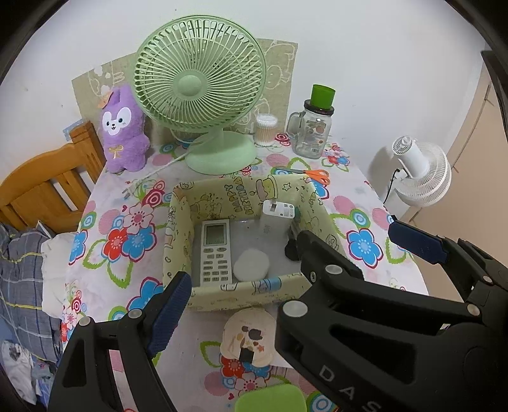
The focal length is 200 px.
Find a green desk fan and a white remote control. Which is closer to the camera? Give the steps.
Green desk fan: at (200, 69), depth ≈ 19.5 cm
White remote control: at (216, 242), depth ≈ 28.2 cm
Depths: 19.5 < 28.2
Closer: green desk fan
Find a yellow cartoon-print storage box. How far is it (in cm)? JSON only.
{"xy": [238, 198], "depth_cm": 28.6}
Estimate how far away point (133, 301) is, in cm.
23.9
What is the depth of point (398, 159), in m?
0.537
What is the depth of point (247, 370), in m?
0.202
